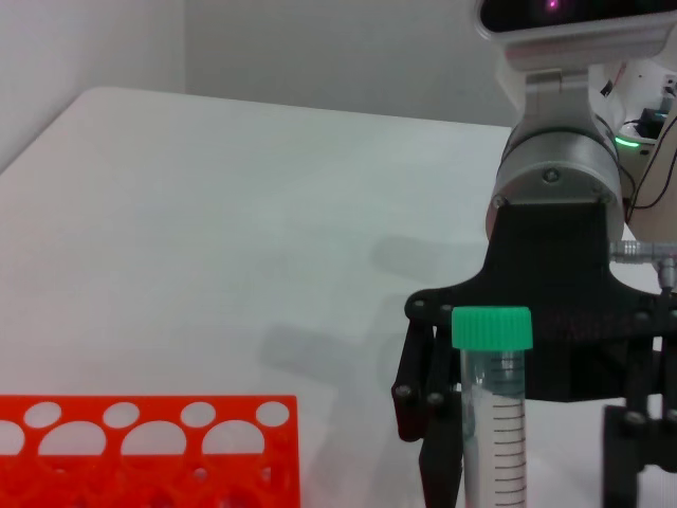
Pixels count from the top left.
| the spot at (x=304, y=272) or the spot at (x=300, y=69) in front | the spot at (x=304, y=272) |
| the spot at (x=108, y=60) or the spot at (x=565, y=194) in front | the spot at (x=565, y=194) |
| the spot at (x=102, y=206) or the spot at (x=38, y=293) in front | the spot at (x=38, y=293) |
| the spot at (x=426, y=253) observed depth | 20.9 in |
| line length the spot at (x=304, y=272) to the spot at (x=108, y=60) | 15.9 in |
